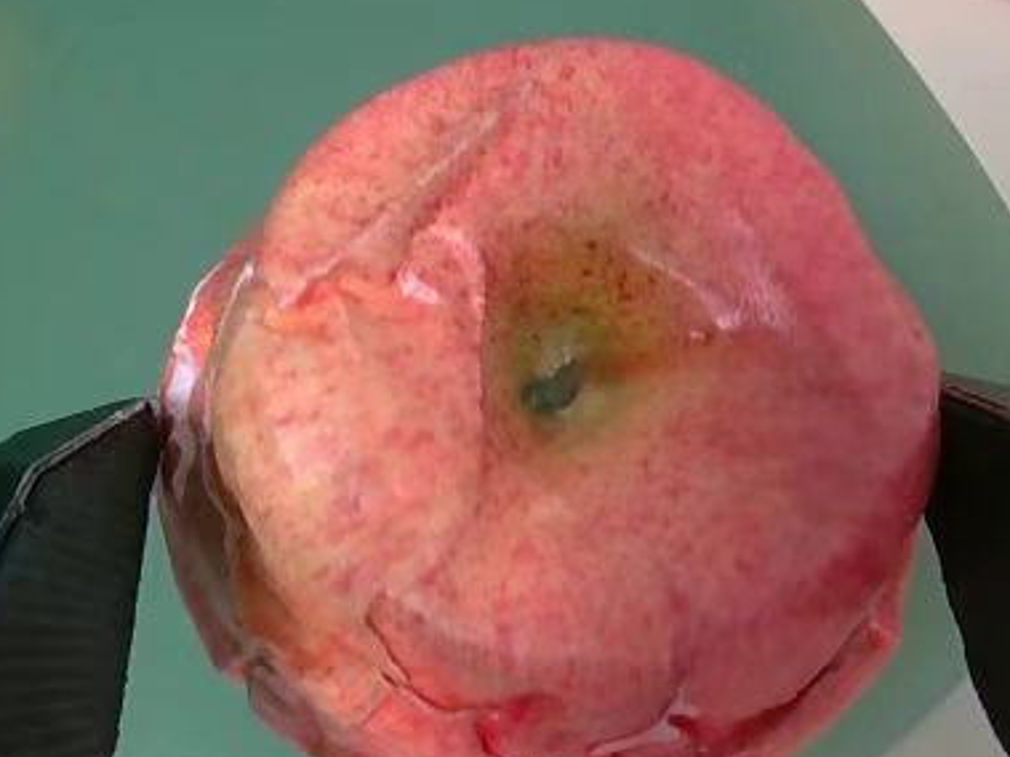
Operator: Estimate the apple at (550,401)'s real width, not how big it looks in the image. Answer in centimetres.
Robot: 6.5 cm
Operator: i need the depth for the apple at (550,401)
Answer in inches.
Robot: 3.3 in
